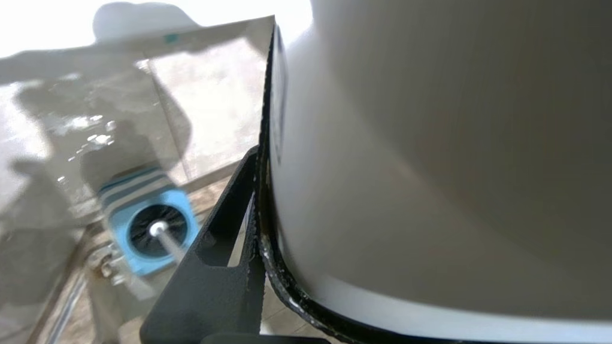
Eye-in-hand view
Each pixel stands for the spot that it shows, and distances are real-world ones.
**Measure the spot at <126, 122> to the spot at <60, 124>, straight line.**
I'd say 8.9 centimeters.

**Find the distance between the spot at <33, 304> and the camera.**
Approximately 59.9 centimeters.

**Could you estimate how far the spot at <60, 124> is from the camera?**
Maybe 57.1 centimeters.

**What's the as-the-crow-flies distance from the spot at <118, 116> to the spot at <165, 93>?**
They're about 8.1 centimeters apart.

